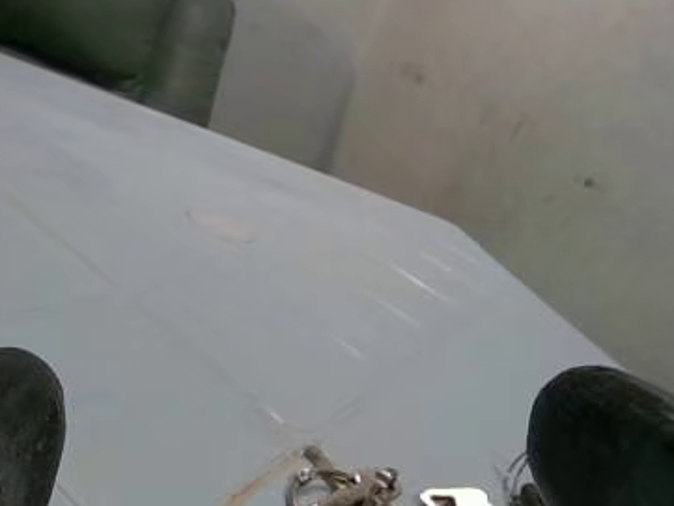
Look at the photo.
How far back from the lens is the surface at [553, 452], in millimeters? 99 millimeters
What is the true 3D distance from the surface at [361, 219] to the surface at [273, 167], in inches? 4.7 inches
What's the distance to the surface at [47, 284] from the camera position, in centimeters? 32.5 centimeters
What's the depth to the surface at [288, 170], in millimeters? 853 millimeters
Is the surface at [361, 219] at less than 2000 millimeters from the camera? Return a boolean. True
